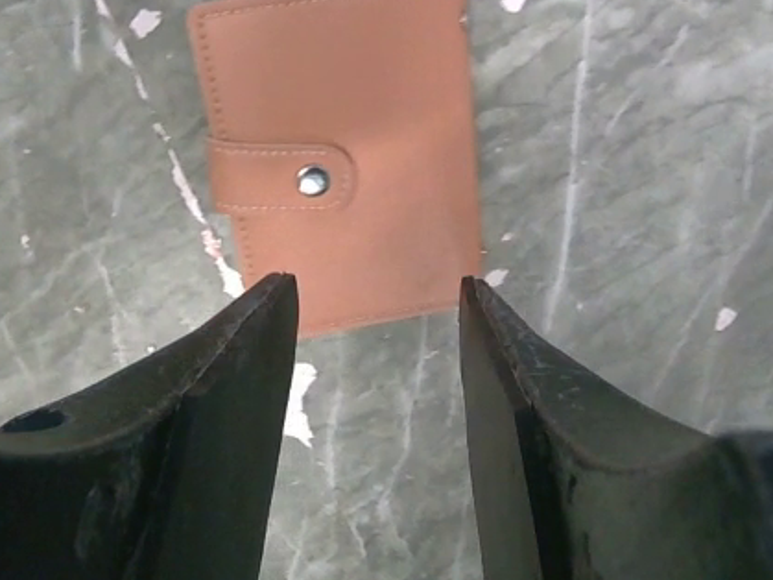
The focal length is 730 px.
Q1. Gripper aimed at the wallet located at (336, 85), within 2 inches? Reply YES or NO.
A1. YES.

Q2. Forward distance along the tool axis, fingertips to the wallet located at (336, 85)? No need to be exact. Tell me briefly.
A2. Around 3 inches forward.

